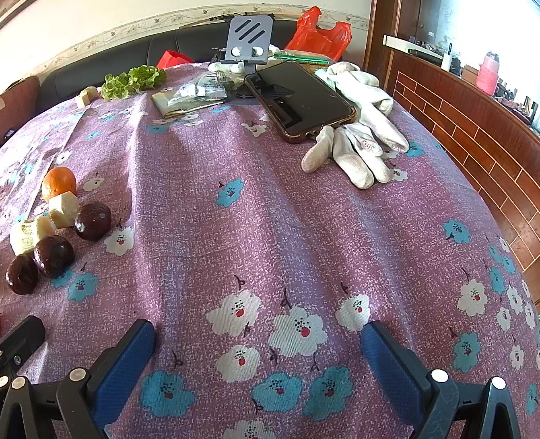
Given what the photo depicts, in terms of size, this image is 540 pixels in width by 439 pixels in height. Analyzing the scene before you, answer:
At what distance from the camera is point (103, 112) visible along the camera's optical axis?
322 millimetres

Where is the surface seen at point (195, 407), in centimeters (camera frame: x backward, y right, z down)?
(-7.7, -3.1, 7.7)

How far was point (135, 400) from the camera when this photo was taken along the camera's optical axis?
7.5 centimetres

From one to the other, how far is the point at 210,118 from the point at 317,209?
0.524 ft

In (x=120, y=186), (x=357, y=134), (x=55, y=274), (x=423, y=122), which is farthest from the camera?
(x=423, y=122)

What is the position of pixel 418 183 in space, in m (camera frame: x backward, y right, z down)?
(-0.176, 0.122, -0.033)

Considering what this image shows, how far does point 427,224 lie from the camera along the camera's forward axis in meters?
0.149

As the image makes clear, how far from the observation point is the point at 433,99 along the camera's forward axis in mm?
714

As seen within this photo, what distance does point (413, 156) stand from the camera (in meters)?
0.197

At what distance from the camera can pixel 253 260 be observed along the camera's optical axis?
0.126m

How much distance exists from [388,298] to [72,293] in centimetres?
17.9

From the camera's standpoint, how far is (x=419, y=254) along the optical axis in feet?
0.438

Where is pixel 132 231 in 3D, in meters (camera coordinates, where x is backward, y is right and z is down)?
(-0.142, -0.089, 0.006)

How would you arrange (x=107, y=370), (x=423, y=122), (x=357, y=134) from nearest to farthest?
(x=107, y=370), (x=357, y=134), (x=423, y=122)

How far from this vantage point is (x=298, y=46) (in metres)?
0.865

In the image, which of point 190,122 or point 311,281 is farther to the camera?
point 190,122

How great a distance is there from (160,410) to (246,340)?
52 mm

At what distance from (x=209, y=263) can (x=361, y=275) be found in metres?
0.082

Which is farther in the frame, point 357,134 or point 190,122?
point 190,122

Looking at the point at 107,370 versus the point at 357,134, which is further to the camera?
the point at 357,134

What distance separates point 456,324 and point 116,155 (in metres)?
0.307

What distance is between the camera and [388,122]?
203 millimetres

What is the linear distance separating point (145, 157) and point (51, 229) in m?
0.096
